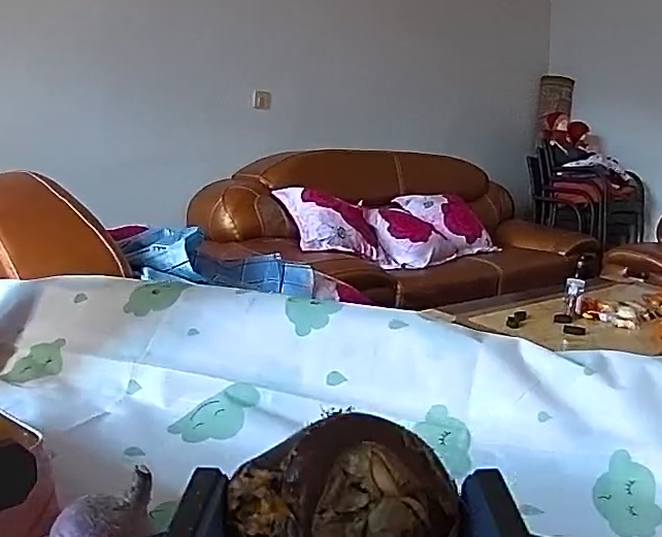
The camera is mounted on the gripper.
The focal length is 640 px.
Q1. Is it the larger dark brown fruit at (343, 525) or pixel (624, 223) that's closer to the camera?
A1. the larger dark brown fruit at (343, 525)

Q2. whats closer to the camera pixel (289, 223) or pixel (238, 266)
A2. pixel (238, 266)

Q3. What's the z-distance of pixel (581, 32) from the camera? I need it in cm.
A3. 427 cm

Q4. What's the range from the camera to pixel (255, 125)? I need it in cm.
A4. 305 cm

Q5. Tell me the distance between the camera and pixel (368, 47). I need it in cm.
A5. 341 cm

Q6. From the camera, how far is pixel (219, 187)? I need it in cm.
A6. 280 cm

